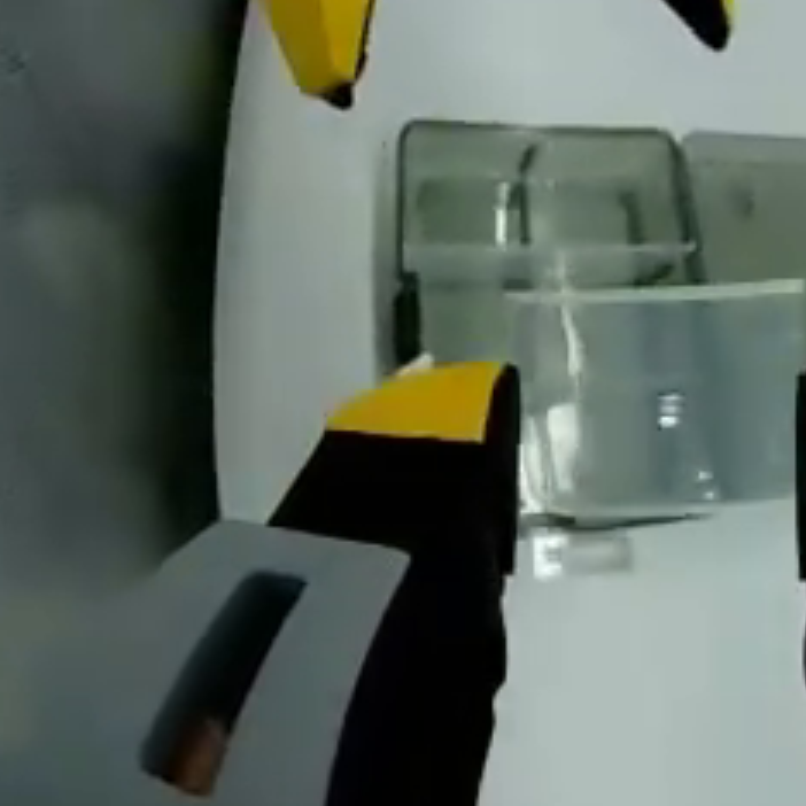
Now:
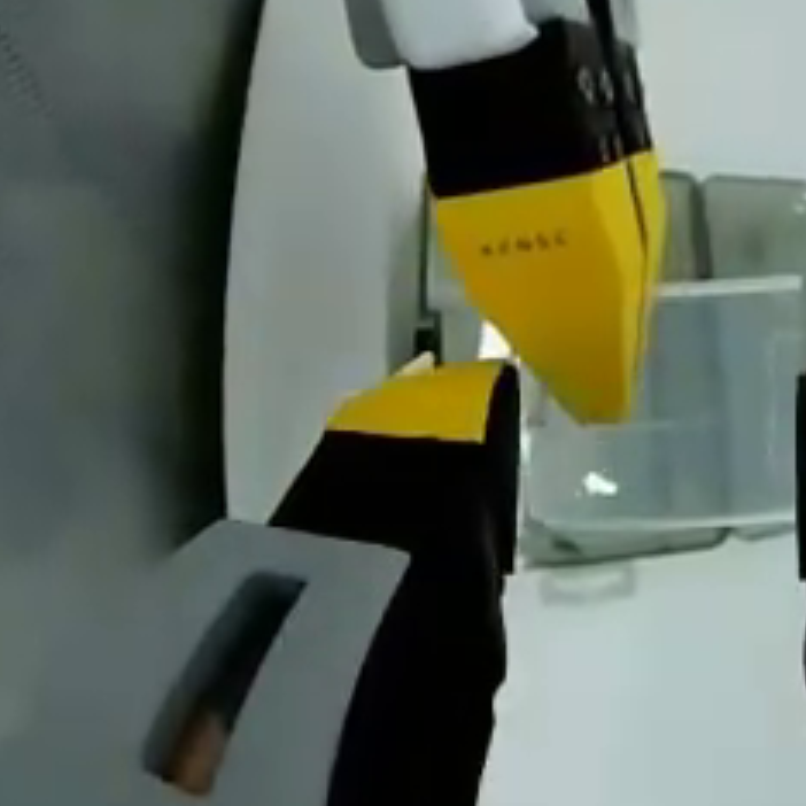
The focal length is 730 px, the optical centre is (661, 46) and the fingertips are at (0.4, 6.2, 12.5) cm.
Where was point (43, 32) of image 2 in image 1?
[32, 25]
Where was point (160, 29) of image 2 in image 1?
[145, 32]
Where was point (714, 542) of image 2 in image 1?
[716, 512]
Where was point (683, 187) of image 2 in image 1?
[660, 146]
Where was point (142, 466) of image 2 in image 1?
[134, 470]
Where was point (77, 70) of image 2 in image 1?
[67, 67]
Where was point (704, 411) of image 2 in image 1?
[703, 395]
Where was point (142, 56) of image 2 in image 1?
[129, 58]
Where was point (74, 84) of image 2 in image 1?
[64, 80]
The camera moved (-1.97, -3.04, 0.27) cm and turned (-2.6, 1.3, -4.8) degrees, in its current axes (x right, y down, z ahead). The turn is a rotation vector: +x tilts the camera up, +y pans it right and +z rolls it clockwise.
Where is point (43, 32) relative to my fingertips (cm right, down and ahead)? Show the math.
Match in image 1: (32, 25)
Lens distortion: too large to triangulate
Depth ≈ 18.1 cm
Right of the camera ≈ -20.9 cm
Down from the camera ≈ -0.5 cm
From the fingertips = (right, down, depth) - fingertips = (-20.9, -0.5, 18.1) - (0.4, 6.2, 12.5) = (-21.3, -6.7, 5.6) cm
If I closed now, would that point be between the fingertips? no
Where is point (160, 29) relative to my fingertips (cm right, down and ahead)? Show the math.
Match in image 1: (145, 32)
Lens distortion: too large to triangulate
Depth ≈ 24.7 cm
Right of the camera ≈ -20.4 cm
Down from the camera ≈ -0.7 cm
From the fingertips = (right, down, depth) - fingertips = (-20.4, -0.7, 24.7) - (0.4, 6.2, 12.5) = (-20.8, -6.9, 12.2) cm
If I closed now, would that point be between the fingertips? no
